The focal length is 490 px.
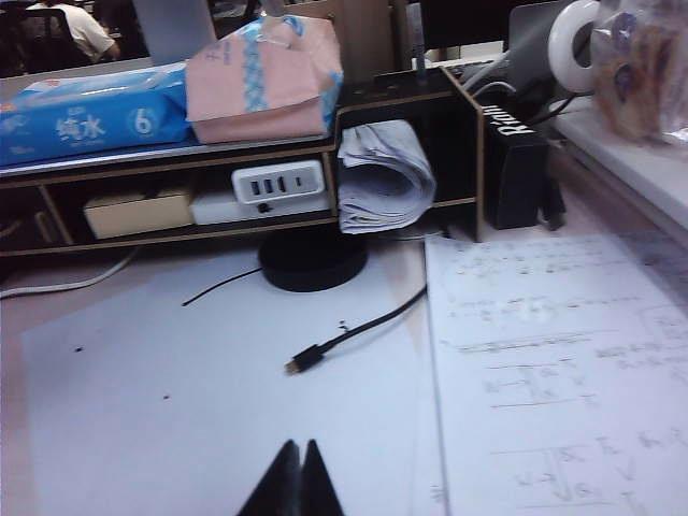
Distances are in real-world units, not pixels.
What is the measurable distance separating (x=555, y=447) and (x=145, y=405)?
0.809ft

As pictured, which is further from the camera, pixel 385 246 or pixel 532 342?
pixel 385 246

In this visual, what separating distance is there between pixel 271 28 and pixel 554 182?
0.925ft

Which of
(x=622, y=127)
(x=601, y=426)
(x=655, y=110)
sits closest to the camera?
(x=601, y=426)

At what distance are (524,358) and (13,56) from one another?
142.28 inches

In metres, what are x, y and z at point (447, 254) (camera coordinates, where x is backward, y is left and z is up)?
(-0.425, -0.085, 0.002)

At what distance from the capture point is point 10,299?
459 millimetres

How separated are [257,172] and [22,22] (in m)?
3.360

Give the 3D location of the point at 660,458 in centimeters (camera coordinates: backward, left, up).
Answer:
(-24.0, -15.2, -9.9)

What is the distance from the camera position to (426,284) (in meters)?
0.390

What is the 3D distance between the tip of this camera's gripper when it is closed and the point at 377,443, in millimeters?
188

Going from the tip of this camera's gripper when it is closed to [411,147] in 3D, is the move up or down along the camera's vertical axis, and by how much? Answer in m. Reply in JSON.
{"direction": "up", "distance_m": 0.122}

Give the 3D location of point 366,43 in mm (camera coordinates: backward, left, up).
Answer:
(-525, -17, 228)

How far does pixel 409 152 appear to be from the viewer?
372mm

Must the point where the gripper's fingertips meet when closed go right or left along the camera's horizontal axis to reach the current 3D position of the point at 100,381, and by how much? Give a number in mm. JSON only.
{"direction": "left", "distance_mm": 166}

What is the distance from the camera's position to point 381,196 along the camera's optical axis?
39.9 centimetres

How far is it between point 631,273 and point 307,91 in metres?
0.281

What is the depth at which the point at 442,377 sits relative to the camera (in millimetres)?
305

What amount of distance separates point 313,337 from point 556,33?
0.380 metres

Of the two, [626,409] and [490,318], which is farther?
[490,318]

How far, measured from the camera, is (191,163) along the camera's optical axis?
1.311ft

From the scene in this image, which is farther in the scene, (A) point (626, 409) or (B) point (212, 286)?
(B) point (212, 286)

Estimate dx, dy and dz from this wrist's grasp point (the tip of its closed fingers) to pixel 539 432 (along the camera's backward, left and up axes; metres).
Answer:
(-0.166, -0.110, -0.057)

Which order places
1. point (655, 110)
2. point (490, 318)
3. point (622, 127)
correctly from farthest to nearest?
point (622, 127) > point (655, 110) > point (490, 318)

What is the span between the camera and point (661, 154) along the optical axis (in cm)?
41.5

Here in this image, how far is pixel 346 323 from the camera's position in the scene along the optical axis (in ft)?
1.196

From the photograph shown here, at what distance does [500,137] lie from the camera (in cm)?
41.9
